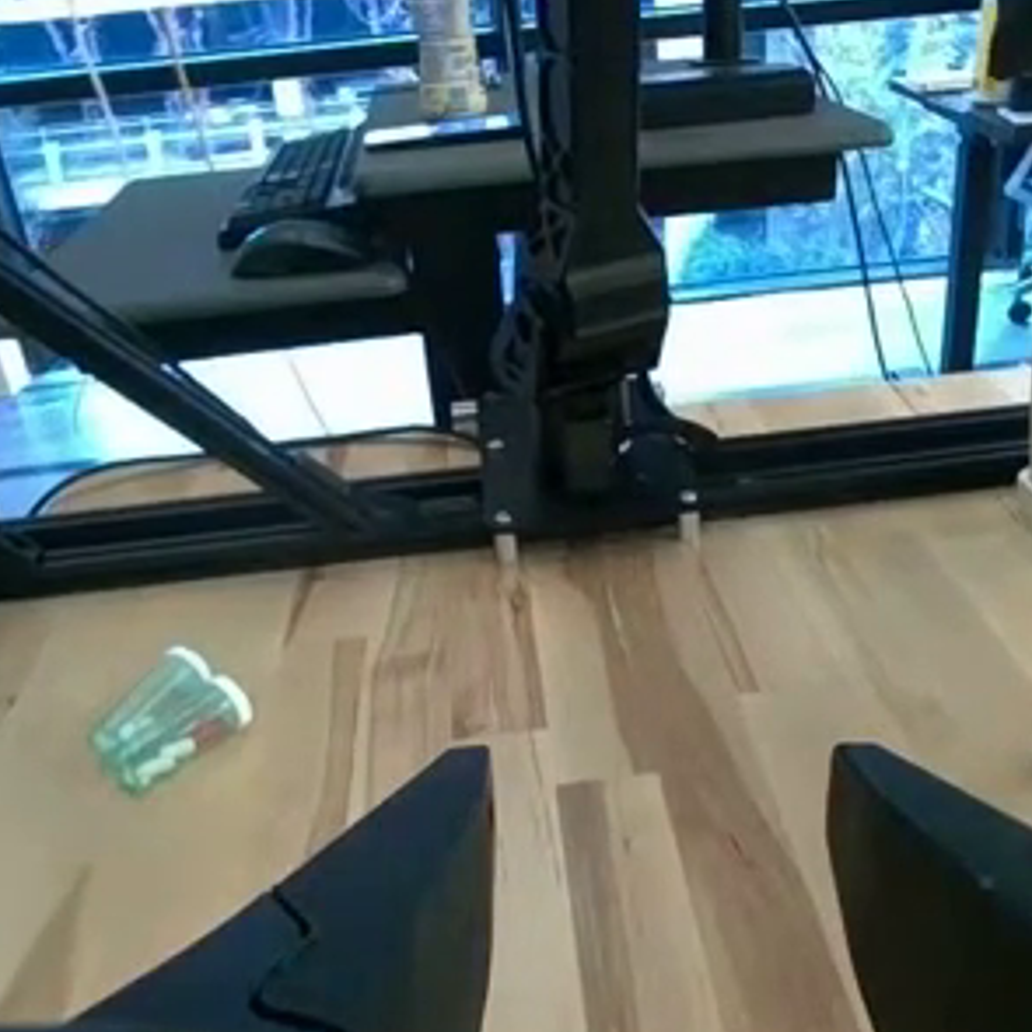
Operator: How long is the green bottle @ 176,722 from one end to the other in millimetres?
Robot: 67 mm
